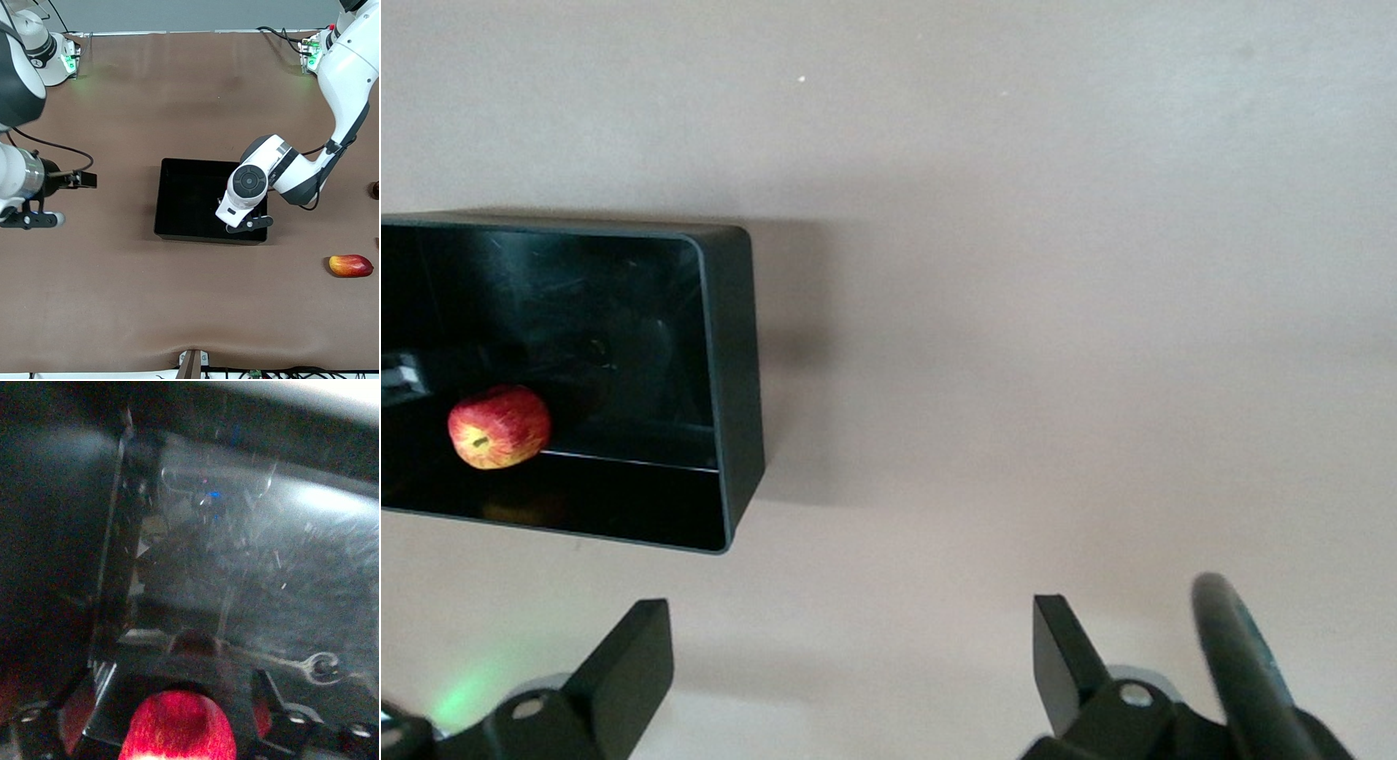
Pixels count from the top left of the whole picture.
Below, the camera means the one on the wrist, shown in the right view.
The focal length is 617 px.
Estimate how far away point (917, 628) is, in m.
0.59
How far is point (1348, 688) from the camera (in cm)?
53.4
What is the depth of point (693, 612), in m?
0.63
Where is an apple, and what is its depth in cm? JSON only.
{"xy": [497, 429], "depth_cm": 49.3}
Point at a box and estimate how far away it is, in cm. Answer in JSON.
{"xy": [725, 380], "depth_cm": 41.8}
